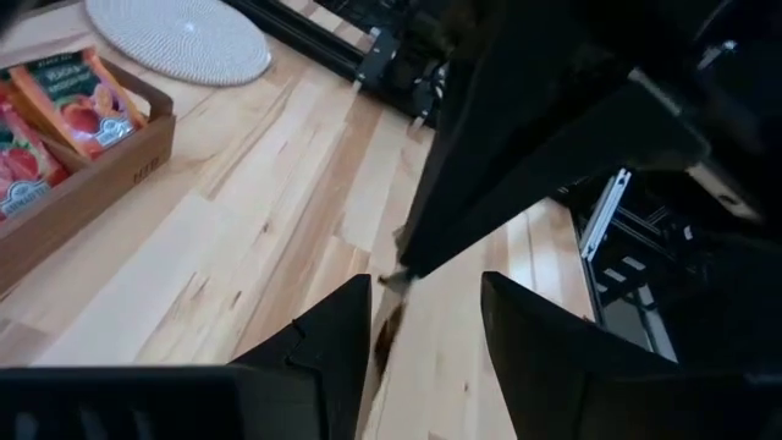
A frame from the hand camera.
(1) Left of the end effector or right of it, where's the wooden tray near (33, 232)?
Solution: left
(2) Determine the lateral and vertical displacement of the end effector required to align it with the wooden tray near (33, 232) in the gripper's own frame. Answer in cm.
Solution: 23 cm left and 3 cm down
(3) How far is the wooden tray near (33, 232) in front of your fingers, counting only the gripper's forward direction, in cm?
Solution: 12 cm
